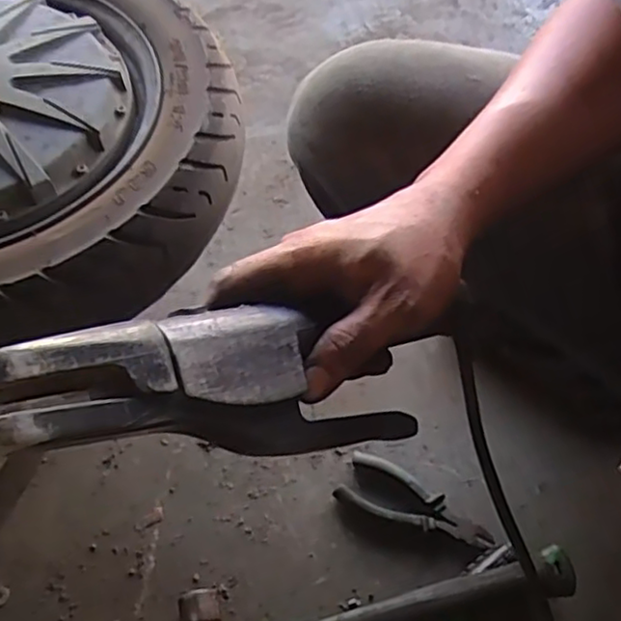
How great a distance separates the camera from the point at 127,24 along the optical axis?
62.8cm

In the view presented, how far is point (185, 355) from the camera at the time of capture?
0.269 metres

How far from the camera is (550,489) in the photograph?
0.659 meters

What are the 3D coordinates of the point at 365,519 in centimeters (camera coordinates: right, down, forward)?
(5.3, 20.1, 63.9)

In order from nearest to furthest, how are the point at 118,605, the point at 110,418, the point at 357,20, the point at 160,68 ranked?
1. the point at 110,418
2. the point at 160,68
3. the point at 118,605
4. the point at 357,20

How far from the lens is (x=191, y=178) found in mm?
524

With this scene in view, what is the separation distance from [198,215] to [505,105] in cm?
25.6

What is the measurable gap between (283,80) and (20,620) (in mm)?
793

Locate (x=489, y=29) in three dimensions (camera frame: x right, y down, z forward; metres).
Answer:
(0.280, -0.438, 1.065)

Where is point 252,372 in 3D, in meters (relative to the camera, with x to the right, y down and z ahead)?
(-0.024, 0.026, 0.285)

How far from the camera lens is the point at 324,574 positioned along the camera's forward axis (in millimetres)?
638

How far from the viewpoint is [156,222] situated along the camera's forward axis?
0.501m

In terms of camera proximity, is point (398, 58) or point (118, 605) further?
point (118, 605)

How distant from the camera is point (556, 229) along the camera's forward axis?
1.418 feet

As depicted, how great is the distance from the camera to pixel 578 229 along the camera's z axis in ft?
1.408

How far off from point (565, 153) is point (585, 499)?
1.366ft

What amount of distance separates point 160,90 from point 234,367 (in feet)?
1.194

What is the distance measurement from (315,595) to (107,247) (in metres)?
0.374

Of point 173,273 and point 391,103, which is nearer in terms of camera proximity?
point 391,103

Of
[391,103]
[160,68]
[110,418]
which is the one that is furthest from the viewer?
[160,68]

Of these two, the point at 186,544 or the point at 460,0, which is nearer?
the point at 186,544

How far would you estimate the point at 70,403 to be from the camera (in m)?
0.244

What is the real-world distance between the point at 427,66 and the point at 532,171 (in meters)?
0.123
